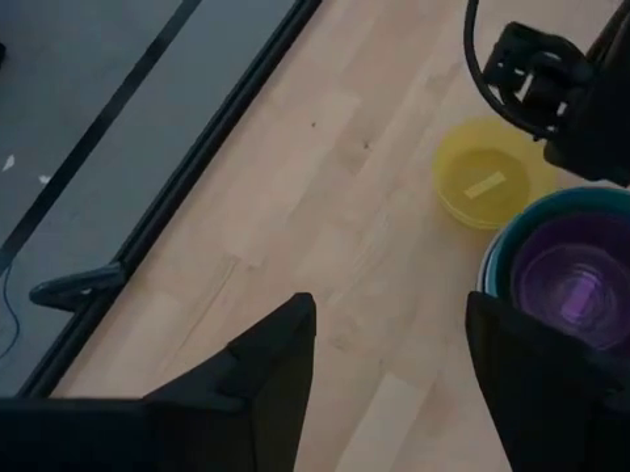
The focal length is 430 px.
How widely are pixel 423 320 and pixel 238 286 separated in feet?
0.656

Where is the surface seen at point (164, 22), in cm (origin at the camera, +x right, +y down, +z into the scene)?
(-56.4, -80.8, 166.8)

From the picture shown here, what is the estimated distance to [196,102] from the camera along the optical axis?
150.8cm

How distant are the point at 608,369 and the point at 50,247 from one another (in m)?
1.632

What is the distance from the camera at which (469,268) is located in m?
0.421

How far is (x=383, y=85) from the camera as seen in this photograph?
51.1 centimetres

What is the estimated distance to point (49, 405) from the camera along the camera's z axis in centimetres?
3.7

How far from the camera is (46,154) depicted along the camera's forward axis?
1.567 m

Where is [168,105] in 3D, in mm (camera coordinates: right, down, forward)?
(-503, -452, 1528)

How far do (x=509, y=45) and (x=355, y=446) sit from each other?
0.370m

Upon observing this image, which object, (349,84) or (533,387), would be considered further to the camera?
(349,84)

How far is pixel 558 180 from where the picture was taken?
16.79 inches

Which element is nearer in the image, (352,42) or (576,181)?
(576,181)

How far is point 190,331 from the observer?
18.31 inches

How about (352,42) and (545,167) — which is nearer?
(545,167)

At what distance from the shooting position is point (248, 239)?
0.484 meters

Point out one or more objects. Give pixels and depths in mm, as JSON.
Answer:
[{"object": "yellow bowl", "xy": [487, 188], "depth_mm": 441}]

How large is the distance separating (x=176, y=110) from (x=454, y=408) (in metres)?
1.411
